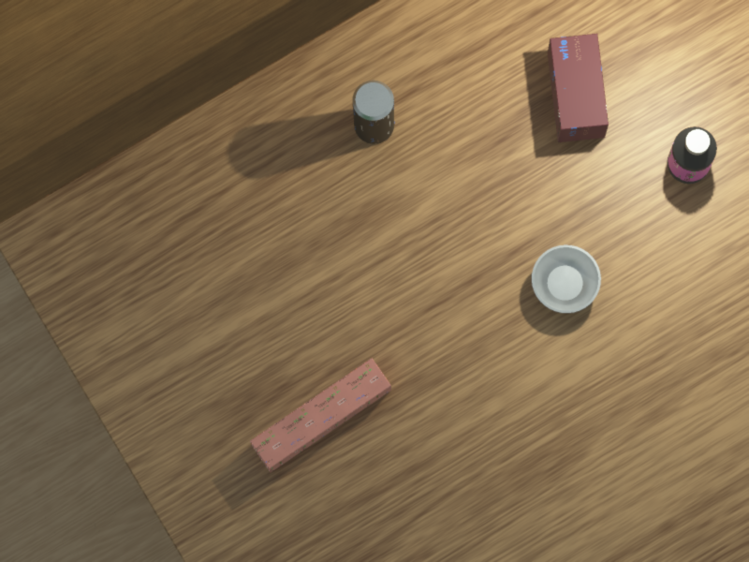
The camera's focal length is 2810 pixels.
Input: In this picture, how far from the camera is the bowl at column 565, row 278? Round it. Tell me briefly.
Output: 12 ft or so.
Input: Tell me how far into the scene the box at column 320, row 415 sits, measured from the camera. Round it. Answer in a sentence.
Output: That's 12 ft.
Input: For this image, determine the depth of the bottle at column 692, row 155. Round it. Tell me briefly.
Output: 12 ft or so.
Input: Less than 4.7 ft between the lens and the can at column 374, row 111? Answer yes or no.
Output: No.
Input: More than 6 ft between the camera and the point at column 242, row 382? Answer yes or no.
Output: Yes.
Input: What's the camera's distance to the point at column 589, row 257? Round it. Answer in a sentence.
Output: The point at column 589, row 257 sits about 12 ft away.
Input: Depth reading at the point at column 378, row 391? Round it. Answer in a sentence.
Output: I'd say 12 ft.
